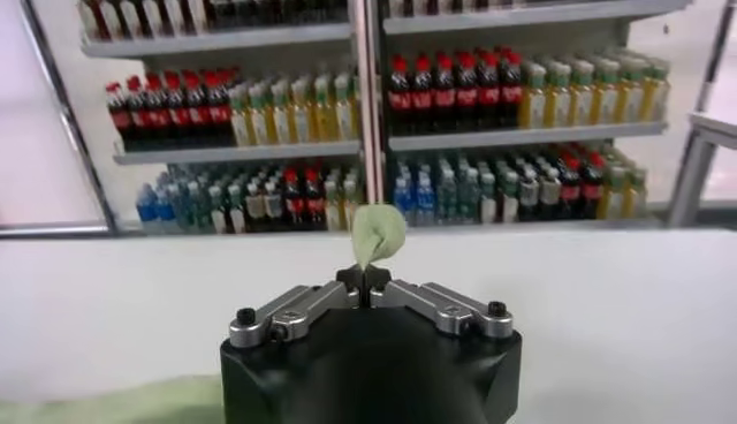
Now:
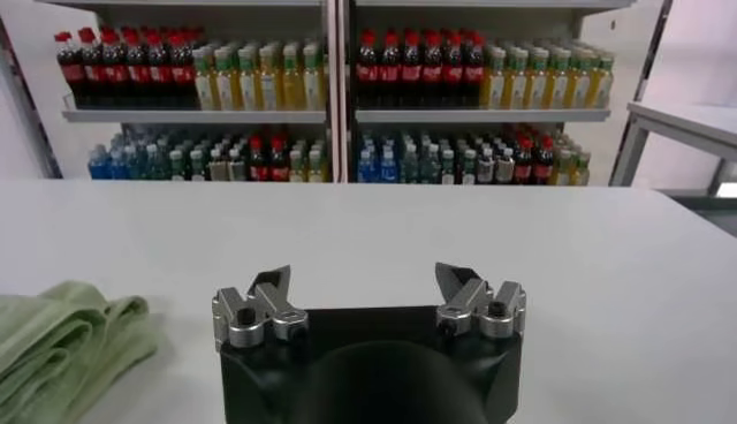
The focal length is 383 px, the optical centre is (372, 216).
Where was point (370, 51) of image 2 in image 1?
[401, 78]
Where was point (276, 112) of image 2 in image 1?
[310, 145]
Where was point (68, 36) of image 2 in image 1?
[117, 86]
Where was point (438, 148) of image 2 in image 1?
[477, 172]
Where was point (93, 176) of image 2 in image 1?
[141, 216]
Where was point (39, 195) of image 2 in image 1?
[74, 258]
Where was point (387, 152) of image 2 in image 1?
[423, 179]
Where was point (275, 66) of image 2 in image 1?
[308, 100]
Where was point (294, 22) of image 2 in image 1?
[325, 54]
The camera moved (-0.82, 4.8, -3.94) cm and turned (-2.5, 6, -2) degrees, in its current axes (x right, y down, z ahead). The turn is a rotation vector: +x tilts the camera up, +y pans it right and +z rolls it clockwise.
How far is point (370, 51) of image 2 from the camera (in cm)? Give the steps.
Same point in image 1: (401, 78)
Lens distortion: small
Without the rotation = (401, 78) rotated by (2.5, -6, 2) degrees = (366, 60)
Disparity in y = 60 - 51 = 9 px, too small to triangulate
Estimated depth ~ 124.3 cm
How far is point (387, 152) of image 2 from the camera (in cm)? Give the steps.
Same point in image 1: (423, 179)
Lens distortion: small
Without the rotation = (423, 179) rotated by (2.5, -6, 2) degrees = (384, 164)
Disparity in y = 164 - 152 = 12 px
Pixels from centre = 164 - 216 = -52 px
Depth = (focal length * move down - pixels from centre * move ahead) / disparity = (383 * 4.8 - (-52) * (-3.94)) / 12 = (1838.4 - 204.88) / 12 = 1633.52 / 12 = 136.1 cm
